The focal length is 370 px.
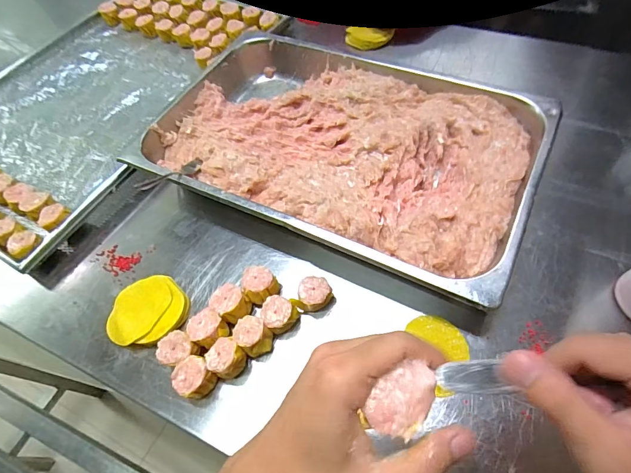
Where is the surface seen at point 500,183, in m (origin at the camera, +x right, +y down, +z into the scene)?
(0.226, -0.065, 0.431)

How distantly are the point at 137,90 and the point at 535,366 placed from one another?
2.543 ft

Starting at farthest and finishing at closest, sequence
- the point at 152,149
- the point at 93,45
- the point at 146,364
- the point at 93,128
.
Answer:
1. the point at 93,45
2. the point at 93,128
3. the point at 152,149
4. the point at 146,364

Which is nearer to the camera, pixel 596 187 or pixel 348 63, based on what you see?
pixel 596 187

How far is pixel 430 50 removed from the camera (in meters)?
0.679

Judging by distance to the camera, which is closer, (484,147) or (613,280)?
(613,280)

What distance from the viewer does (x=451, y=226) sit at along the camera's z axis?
0.419 m

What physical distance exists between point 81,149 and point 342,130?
43.5 centimetres

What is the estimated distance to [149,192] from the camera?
0.613 metres

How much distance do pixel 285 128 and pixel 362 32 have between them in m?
0.286

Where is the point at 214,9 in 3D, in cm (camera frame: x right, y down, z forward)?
(-20.0, -45.8, 77.8)

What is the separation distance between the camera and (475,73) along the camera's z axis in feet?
2.029

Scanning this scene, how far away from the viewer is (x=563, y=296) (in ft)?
1.312

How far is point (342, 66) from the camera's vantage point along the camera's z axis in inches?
23.48

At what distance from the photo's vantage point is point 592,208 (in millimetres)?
452

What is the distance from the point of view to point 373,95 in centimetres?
55.9

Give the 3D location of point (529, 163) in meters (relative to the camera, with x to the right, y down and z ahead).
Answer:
(0.268, -0.092, 0.437)

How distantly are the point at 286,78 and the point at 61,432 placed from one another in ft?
2.219

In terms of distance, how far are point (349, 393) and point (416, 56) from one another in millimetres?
656

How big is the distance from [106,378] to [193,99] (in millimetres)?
410

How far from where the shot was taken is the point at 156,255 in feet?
1.730

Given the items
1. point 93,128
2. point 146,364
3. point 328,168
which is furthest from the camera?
point 93,128

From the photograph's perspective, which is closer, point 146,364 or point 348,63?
point 146,364
